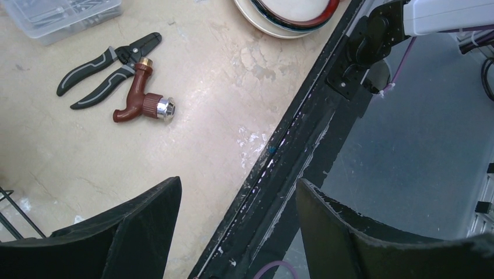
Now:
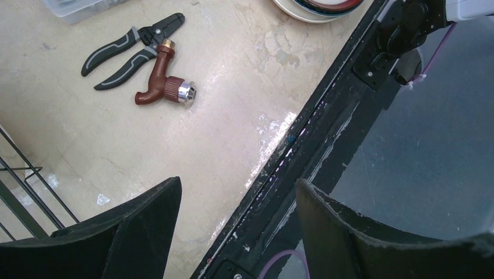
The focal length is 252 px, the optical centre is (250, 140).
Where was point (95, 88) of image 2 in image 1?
[71, 107]
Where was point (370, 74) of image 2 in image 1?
[343, 84]
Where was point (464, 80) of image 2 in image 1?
[430, 87]
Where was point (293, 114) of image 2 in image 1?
[273, 125]
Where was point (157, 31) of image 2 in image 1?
[134, 50]
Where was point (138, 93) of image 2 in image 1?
[116, 110]
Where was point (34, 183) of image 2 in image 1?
[4, 208]
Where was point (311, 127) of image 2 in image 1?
[290, 137]
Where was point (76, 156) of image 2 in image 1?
[51, 177]
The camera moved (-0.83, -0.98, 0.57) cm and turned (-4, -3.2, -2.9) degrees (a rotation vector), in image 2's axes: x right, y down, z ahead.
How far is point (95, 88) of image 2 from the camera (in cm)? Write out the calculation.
In image 1: (71, 107)
Lens distortion: small
Corrected for the turn = (71, 107) rotated by (4, 3.2, 2.9) degrees = (92, 82)
Shift in y = 82 - 88 = -6 px, too small to triangulate
Estimated depth ~ 36.7 cm
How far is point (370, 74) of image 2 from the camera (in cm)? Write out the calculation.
In image 1: (343, 84)
Lens distortion: small
Corrected for the turn = (343, 84) rotated by (4, 3.2, 2.9) degrees = (364, 69)
Shift in x = 364 - 370 = -6 px, too small to triangulate
Estimated depth ~ 49.1 cm
